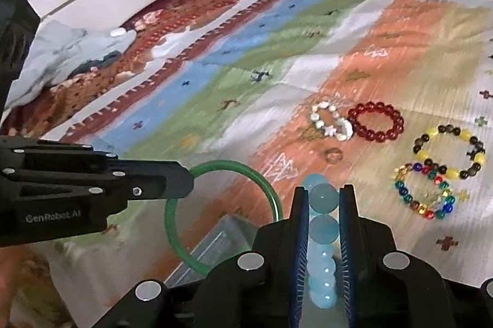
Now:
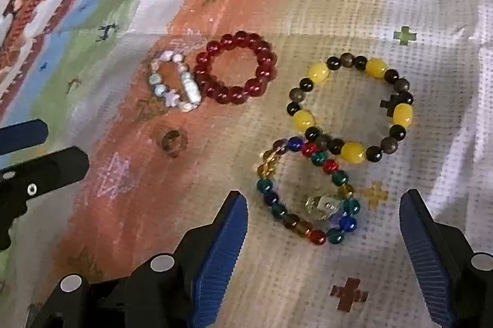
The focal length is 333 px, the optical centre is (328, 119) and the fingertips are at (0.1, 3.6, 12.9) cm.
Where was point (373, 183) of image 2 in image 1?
[462, 190]
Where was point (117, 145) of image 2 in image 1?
[283, 149]
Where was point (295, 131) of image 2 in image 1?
[417, 160]
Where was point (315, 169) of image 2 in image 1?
[428, 180]
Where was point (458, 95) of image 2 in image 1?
out of view
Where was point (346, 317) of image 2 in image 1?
[445, 254]
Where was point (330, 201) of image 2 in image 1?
[437, 196]
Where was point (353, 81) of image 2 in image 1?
[452, 139]
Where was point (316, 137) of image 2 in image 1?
[430, 164]
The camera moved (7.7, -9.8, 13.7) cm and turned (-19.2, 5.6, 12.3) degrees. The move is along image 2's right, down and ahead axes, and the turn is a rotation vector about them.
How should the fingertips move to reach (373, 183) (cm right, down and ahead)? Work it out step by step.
Match in image 1: (462, 190)
Lens distortion: large, but it has little effect on this depth
Corrected for the turn = (462, 190) rotated by (19.2, -5.6, -12.3) degrees = (425, 52)
Disparity in y = 52 - 183 = -131 px
Pixels from centre = 52 - 119 = -67 px
Depth = (focal length * move down - pixels from centre * move ahead) / disparity = (333 * (-9.8) - (-67) * 13.7) / (-131) = (-3263.4 - (-917.9)) / (-131) = -2345.5 / (-131) = 17.9 cm
Right of the camera = (x - centre x) * depth / focal length = (373 - 328) * 17.9 / 333 = 2.4 cm
Down from the camera = (y - centre y) * depth / focal length = (183 - 119) * 17.9 / 333 = 3.4 cm
From the fingertips = (right, down, depth) - fingertips = (2.4, 3.4, 17.9) - (0.1, 3.6, 12.9) = (2.3, -0.2, 5.0) cm
If I closed now, would that point be between the fingertips? no
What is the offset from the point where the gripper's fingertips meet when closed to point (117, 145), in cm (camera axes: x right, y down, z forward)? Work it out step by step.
Match in image 1: (283, 149)
Lens distortion: too large to triangulate
Depth ~ 23.4 cm
Right of the camera ~ -17.4 cm
Down from the camera ~ 2.1 cm
From the fingertips = (right, down, depth) - fingertips = (-17.4, 2.1, 23.4) - (0.1, 3.6, 12.9) = (-17.5, -1.5, 10.5) cm
If I closed now, would that point be between the fingertips? no
